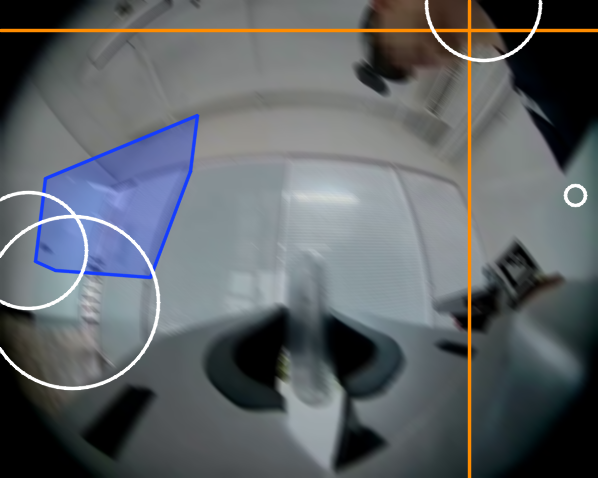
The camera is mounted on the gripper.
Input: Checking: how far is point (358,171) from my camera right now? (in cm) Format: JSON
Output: {"estimate_cm": 108.2}
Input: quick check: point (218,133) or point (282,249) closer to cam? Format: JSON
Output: {"estimate": "point (282,249)"}
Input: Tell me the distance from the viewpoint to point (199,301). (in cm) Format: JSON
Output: {"estimate_cm": 72.7}
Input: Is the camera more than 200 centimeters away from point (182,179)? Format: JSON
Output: {"estimate": false}
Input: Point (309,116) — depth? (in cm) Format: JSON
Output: {"estimate_cm": 135.5}
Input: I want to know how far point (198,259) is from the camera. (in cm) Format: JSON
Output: {"estimate_cm": 81.8}
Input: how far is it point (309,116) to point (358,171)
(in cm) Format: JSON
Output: {"estimate_cm": 100.9}
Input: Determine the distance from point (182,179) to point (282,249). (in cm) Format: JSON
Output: {"estimate_cm": 120.2}
